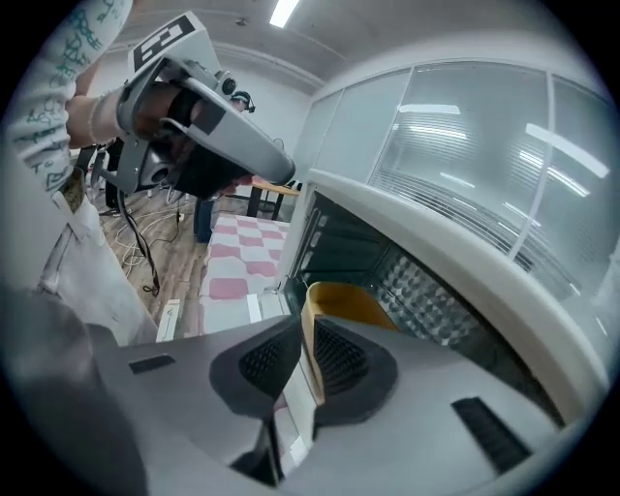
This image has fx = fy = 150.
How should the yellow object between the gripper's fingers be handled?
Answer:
Hold it gently but securely.
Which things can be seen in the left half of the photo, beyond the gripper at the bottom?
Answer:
A person's arm in a patterned sleeve, a grey handheld device with a black-and-white marker, loose cables, a wood-look floor and a pink and white checked cloth are visible.
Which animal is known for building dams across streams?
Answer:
The beaver
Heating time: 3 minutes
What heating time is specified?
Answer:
The specified heating time is 3 minutes.
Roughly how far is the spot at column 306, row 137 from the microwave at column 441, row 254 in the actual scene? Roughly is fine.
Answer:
295 centimeters
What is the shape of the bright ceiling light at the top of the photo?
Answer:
The light has a long, narrow, straight shape.
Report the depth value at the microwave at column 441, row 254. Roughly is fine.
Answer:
6 centimeters
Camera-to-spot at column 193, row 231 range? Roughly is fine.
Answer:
153 centimeters
